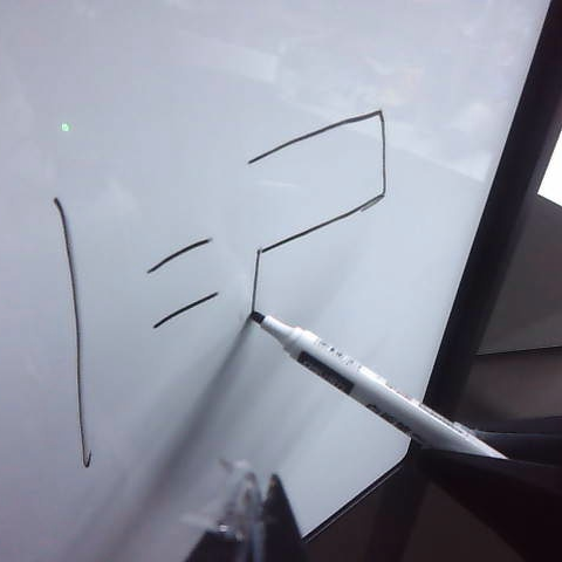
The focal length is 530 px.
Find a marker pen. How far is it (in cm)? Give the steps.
Position in the image: (411, 416)
Edge pixels: (251, 317), (472, 454)
Size in the image = √((472 - 251)² + (454 - 317)²) = 260 px
Real size ≈ 11.6 cm
Distance from the camera = focal length × real size / size in the image = 530 × 11.6 / 260 = 23.6 cm
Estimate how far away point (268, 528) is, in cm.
8.3
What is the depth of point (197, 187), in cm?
19.7
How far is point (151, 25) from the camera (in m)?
0.16
